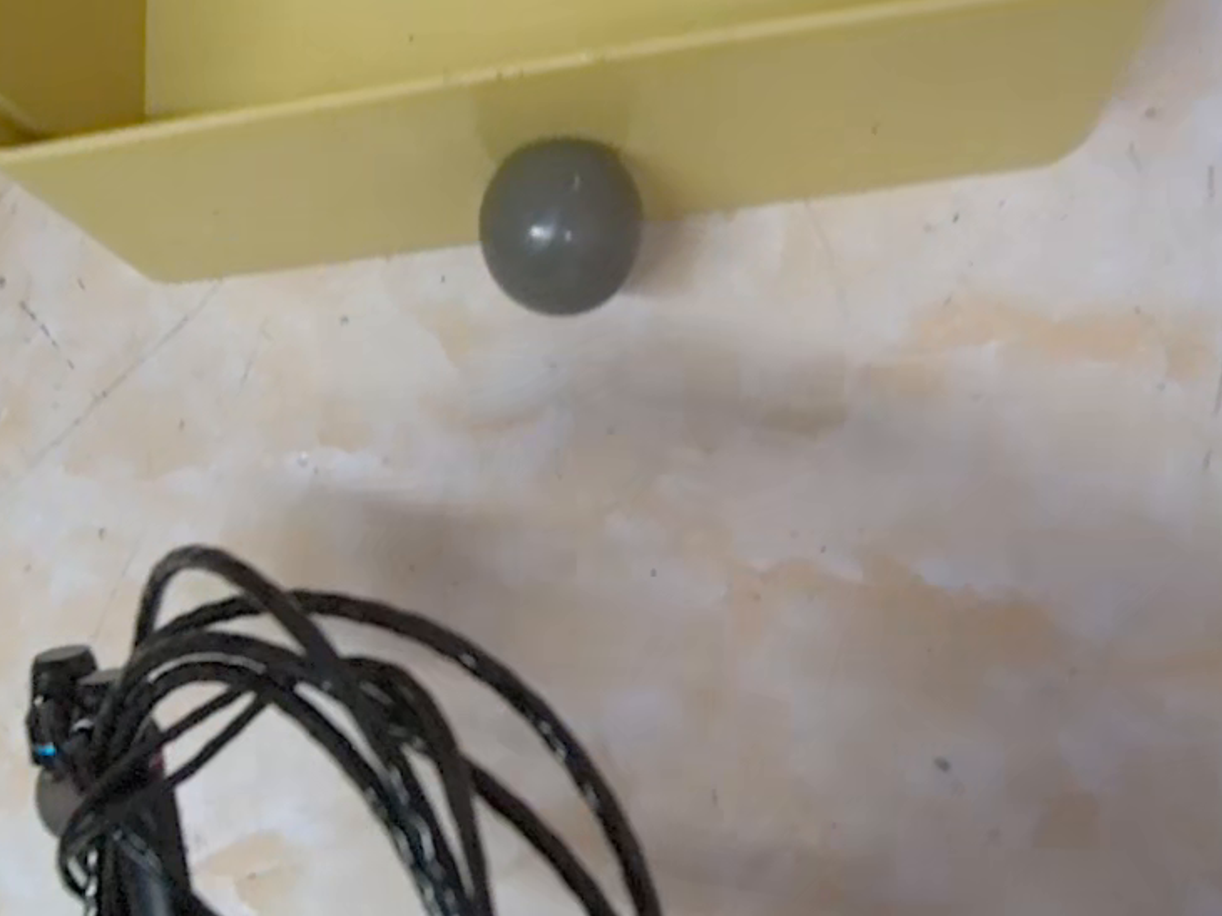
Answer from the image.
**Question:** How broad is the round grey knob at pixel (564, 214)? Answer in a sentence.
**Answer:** A grasp on the round grey knob at pixel (564, 214) requires a jaw opening of about 1.1 inches.

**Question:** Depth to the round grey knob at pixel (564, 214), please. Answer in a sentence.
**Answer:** The camera is separated from the round grey knob at pixel (564, 214) by 7.3 inches.

